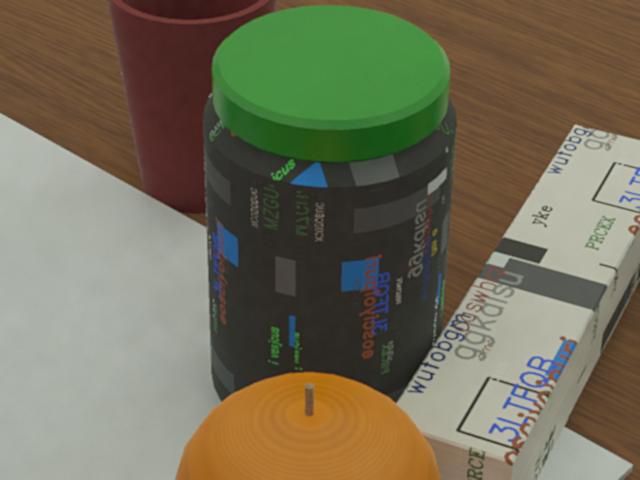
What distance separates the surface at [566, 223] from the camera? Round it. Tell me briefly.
Approximately 62 centimetres.

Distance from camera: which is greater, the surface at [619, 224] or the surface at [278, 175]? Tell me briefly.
That would be the surface at [619, 224].

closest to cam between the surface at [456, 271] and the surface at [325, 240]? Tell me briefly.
The surface at [325, 240] is closer to the camera.

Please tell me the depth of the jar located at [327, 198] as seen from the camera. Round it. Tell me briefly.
It's about 51 centimetres away.

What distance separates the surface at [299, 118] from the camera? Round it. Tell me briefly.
Roughly 50 centimetres.

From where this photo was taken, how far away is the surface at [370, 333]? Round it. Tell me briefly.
Close to 55 centimetres.

